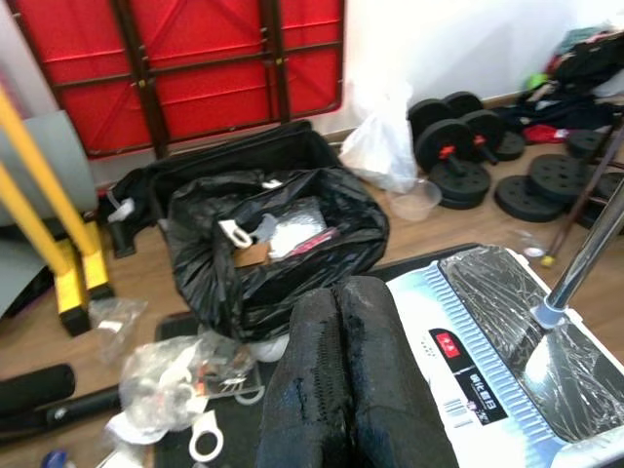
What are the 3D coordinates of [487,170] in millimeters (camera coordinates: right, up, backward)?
(560, 224, -1318)

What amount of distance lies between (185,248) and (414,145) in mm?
907

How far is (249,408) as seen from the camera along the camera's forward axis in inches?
32.43

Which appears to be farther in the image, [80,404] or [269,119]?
[269,119]

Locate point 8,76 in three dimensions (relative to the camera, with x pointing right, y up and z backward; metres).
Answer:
(-0.788, 0.412, -1.009)

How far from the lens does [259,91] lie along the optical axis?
47.91 inches

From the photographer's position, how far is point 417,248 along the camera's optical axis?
1154 millimetres

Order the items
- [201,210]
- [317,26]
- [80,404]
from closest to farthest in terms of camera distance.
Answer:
1. [80,404]
2. [201,210]
3. [317,26]

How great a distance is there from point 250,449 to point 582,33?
1.950 metres

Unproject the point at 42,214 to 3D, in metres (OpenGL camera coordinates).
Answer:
(-0.679, 0.059, -0.976)

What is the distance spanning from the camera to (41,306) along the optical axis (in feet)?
3.404

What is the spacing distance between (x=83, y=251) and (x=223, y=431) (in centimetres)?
62.6

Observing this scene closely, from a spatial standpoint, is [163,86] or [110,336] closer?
[110,336]

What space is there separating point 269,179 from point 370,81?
24.75 inches

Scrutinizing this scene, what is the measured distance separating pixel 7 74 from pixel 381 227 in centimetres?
101.8

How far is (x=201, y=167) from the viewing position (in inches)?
38.52

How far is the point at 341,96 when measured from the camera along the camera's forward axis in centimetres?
133.0

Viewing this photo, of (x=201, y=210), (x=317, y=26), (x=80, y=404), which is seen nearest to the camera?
(x=80, y=404)

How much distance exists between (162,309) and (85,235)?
290mm

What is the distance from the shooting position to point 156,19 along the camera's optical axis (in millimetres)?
1000

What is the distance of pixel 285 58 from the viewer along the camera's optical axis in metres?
1.132

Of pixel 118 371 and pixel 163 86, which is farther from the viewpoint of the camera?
pixel 163 86

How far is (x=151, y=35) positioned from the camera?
1.019m
